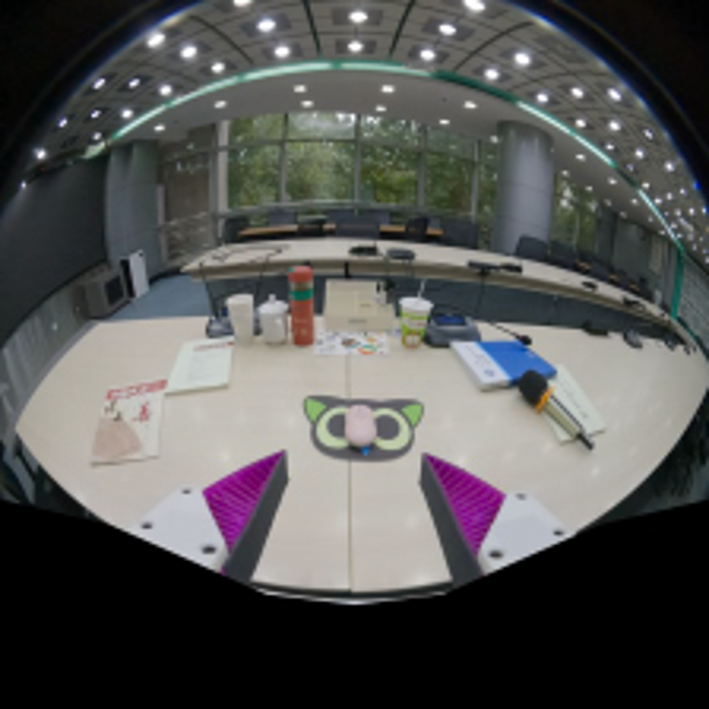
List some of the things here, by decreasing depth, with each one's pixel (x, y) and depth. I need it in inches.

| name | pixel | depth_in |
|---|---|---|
| beige box | [349, 305] | 35.0 |
| black microphone | [219, 324] | 32.8 |
| sticker sheet | [327, 343] | 31.8 |
| white lidded mug | [273, 314] | 28.7 |
| green paper cup | [413, 311] | 28.6 |
| white cup | [238, 308] | 28.3 |
| red thermos bottle | [299, 280] | 27.5 |
| blue book | [495, 365] | 26.9 |
| white notebook | [482, 368] | 26.5 |
| white notebook | [200, 365] | 26.3 |
| cat face mouse pad | [397, 419] | 21.7 |
| black microphone | [536, 390] | 21.6 |
| pink computer mouse | [359, 422] | 19.6 |

